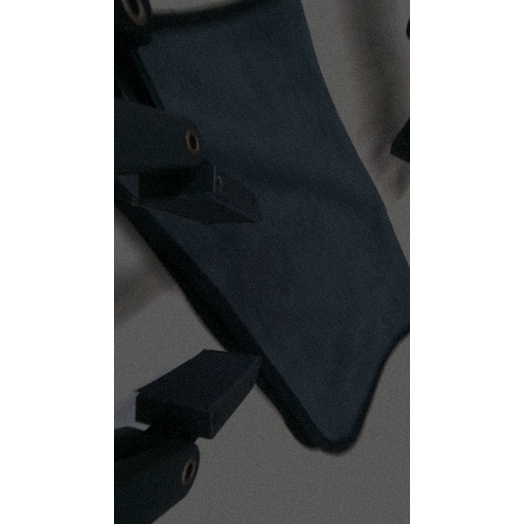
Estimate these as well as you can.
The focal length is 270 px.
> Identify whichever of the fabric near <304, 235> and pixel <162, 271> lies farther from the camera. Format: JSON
{"result": "fabric near <304, 235>"}
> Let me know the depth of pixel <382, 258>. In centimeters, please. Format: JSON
{"result_cm": 25.4}
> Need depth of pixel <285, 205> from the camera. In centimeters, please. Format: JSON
{"result_cm": 18.3}
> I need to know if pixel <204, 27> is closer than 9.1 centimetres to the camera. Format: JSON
{"result": false}
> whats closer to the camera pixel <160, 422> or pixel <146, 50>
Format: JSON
{"result": "pixel <160, 422>"}
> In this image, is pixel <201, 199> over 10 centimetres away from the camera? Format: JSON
{"result": false}
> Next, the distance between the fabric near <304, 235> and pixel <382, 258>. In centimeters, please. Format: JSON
{"result_cm": 10.5}
